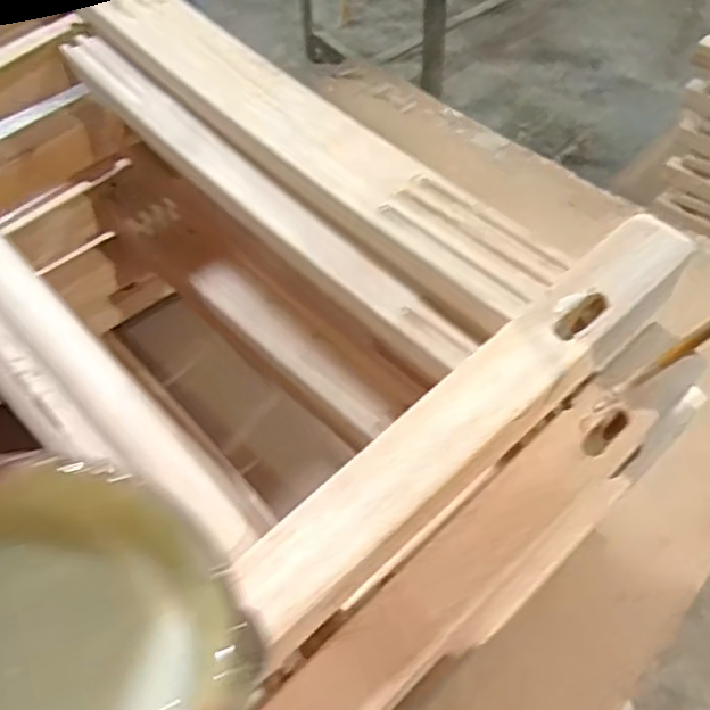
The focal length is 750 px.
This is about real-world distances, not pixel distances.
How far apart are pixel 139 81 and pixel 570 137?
1805mm

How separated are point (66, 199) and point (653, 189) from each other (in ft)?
4.211

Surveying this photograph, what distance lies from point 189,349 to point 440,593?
0.555 metres

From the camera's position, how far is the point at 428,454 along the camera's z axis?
0.277 meters

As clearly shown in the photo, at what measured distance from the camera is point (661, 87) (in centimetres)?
214.9

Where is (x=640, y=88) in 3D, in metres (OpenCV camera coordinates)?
(0.823, -0.771, 2.159)

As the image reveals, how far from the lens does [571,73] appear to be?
2256mm

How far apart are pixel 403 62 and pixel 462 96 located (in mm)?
245

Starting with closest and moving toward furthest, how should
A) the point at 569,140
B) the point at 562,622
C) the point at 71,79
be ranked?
the point at 71,79, the point at 562,622, the point at 569,140

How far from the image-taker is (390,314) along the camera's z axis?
0.368m

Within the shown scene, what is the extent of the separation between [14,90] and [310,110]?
0.220 m

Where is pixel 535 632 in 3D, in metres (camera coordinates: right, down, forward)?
(0.145, 0.223, 0.603)

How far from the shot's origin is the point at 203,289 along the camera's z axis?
22.35 inches

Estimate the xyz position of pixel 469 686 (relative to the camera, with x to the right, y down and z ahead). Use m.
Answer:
(0.088, 0.257, 0.578)

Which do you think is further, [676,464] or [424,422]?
[676,464]

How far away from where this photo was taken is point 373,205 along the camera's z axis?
0.358m

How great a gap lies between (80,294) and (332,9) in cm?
214.9

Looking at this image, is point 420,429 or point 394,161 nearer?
point 420,429

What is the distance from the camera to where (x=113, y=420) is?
0.303 metres

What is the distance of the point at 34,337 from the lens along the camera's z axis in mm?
334

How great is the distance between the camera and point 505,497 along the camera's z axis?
30.7 cm

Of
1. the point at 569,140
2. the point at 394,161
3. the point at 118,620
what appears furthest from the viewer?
the point at 569,140

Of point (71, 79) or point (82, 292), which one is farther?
point (82, 292)
